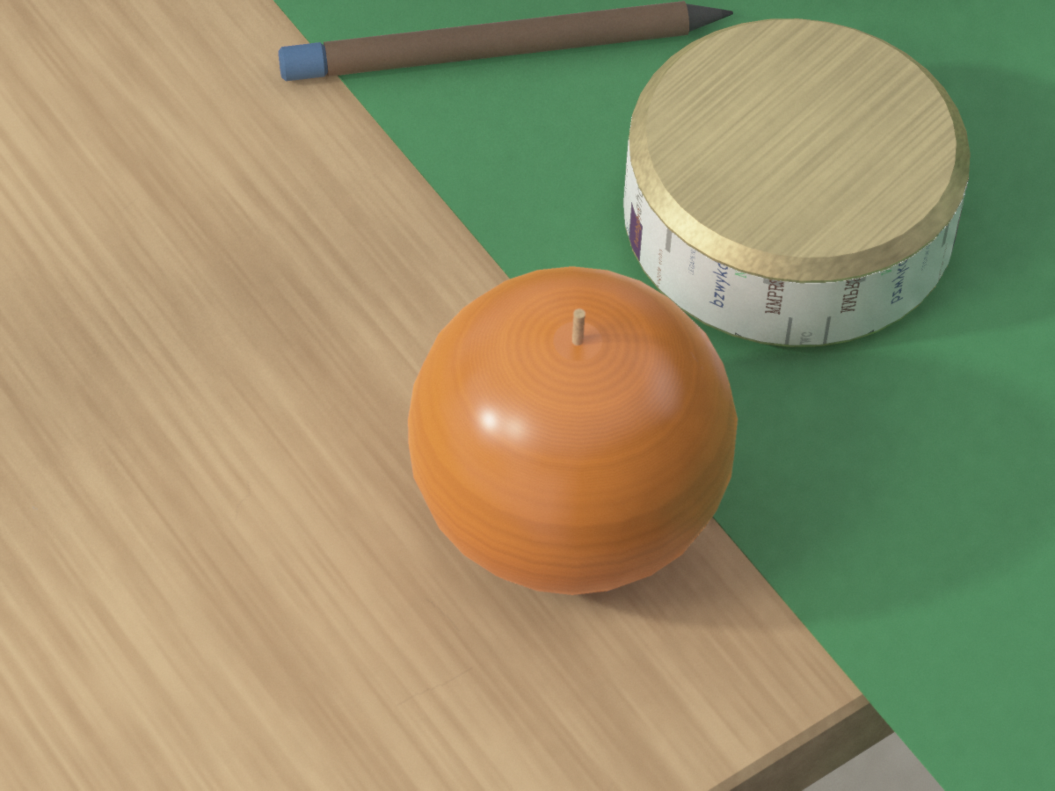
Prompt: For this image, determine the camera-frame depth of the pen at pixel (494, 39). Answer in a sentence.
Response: It's 82.2cm away.

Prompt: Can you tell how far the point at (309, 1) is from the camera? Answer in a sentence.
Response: That's 83.9cm.

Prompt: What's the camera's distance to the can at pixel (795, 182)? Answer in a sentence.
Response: It's 76.1cm away.

